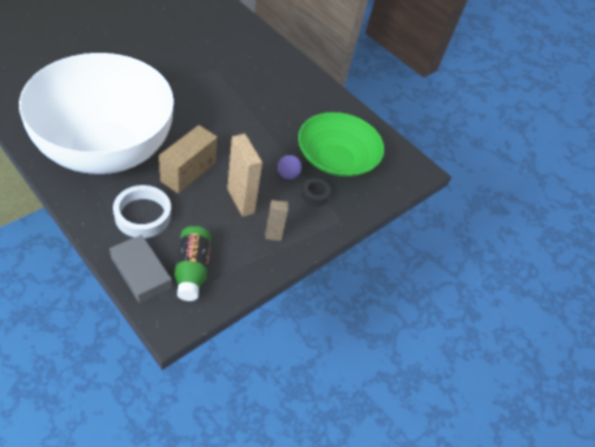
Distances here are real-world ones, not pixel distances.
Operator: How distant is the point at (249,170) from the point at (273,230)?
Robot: Approx. 4.4 inches
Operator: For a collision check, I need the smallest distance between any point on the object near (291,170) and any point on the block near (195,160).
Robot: Approx. 4.5 inches
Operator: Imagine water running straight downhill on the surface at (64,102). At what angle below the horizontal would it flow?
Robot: Approx. 50 degrees
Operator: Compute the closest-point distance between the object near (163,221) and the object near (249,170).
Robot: Approx. 4.4 inches
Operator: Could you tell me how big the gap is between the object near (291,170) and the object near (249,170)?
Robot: Approx. 2.9 inches
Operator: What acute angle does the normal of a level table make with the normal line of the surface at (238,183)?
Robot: Approx. 90 degrees
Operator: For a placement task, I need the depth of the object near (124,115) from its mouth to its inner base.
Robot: Approx. 4.1 inches
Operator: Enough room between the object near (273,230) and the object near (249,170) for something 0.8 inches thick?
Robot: Yep
